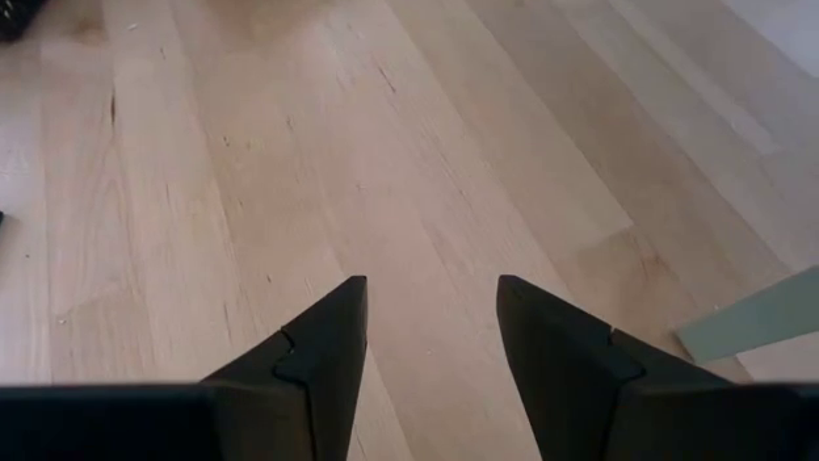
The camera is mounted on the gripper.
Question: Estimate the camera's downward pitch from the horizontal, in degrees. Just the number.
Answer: 65

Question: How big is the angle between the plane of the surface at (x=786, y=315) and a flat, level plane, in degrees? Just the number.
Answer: 1

